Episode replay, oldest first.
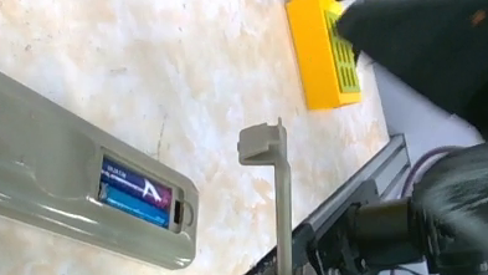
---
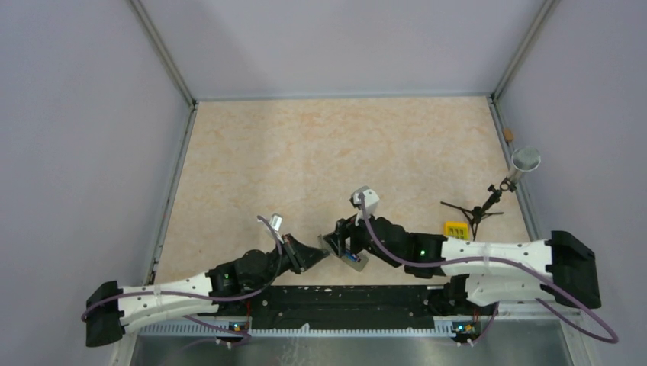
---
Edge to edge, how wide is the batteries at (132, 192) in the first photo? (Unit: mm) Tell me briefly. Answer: 19 mm
